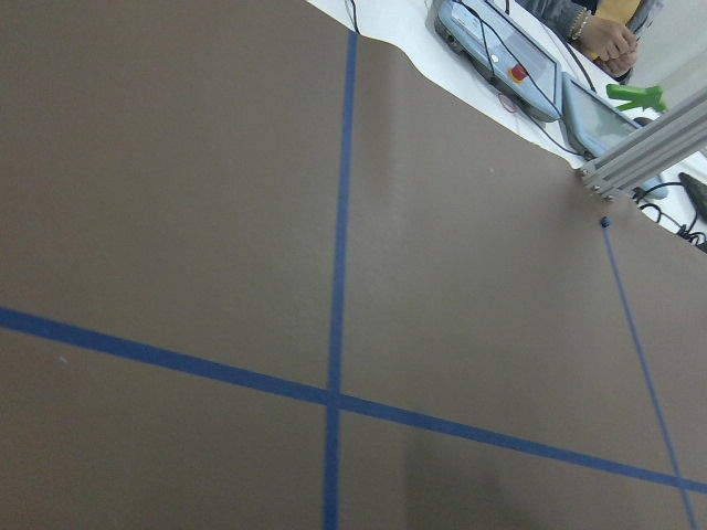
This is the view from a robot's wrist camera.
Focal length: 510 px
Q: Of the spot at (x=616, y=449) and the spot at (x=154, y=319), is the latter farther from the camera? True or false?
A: false
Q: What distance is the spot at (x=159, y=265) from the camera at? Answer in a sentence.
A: The spot at (x=159, y=265) sits 31.0 centimetres from the camera.
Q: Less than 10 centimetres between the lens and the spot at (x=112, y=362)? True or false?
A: false
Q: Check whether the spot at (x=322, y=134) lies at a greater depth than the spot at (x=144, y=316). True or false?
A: true
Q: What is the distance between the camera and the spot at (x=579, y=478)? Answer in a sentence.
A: In this image, the depth of the spot at (x=579, y=478) is roughly 43.4 centimetres.
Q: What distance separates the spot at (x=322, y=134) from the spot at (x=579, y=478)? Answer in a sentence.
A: Going straight from the spot at (x=322, y=134) to the spot at (x=579, y=478) covers 36.7 centimetres.
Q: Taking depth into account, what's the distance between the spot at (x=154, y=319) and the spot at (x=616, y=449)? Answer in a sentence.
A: The spot at (x=154, y=319) and the spot at (x=616, y=449) sit about 42.9 centimetres from each other.
